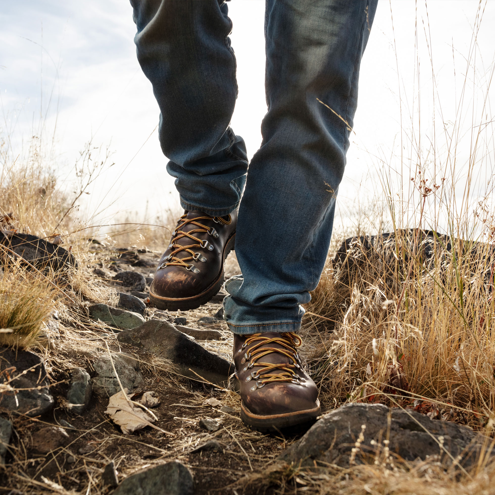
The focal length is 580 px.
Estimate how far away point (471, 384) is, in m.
0.882
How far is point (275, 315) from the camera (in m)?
0.930
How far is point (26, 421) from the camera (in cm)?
79.9
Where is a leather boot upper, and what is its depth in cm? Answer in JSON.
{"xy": [193, 255], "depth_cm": 99.2}
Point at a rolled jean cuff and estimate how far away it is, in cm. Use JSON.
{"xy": [264, 328], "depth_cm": 92.6}
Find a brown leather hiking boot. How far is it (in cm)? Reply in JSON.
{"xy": [273, 381], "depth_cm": 87.4}
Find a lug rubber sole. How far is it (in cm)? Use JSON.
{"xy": [194, 298], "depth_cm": 97.2}
